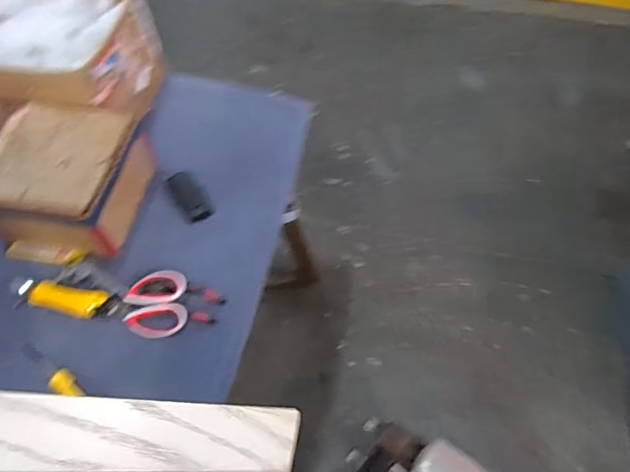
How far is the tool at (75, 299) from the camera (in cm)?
76.6
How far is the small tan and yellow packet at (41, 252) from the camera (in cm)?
81.4
